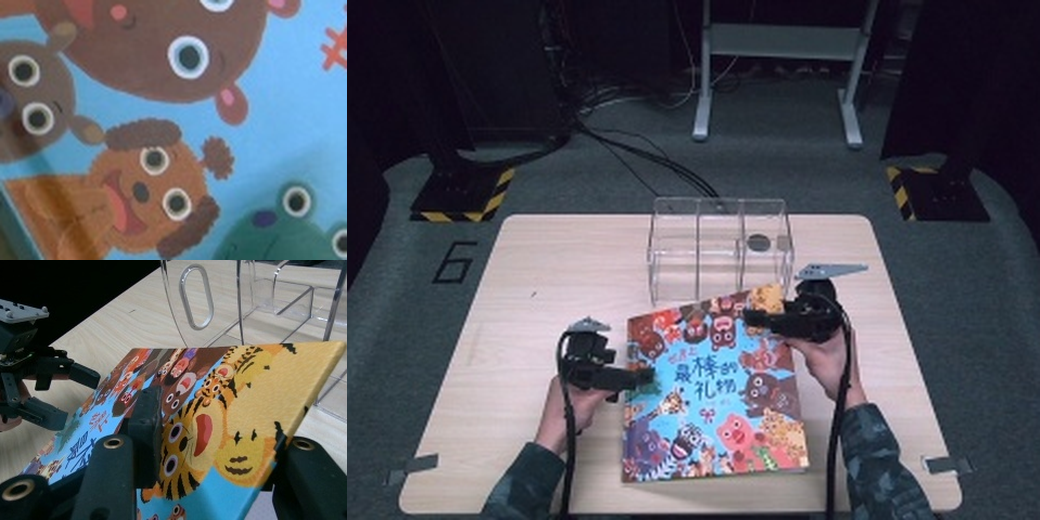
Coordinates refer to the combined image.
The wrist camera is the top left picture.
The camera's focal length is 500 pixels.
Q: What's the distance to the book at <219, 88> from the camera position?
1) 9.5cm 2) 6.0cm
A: 1) 9.5cm
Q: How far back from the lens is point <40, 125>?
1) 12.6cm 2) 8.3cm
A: 2) 8.3cm
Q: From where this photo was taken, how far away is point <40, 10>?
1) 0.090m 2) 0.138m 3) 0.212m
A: 1) 0.090m
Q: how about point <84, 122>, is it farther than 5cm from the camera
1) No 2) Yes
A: 2) Yes
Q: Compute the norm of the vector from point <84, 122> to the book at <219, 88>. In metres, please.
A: 0.026m
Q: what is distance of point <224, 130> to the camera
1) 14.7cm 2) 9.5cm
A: 2) 9.5cm
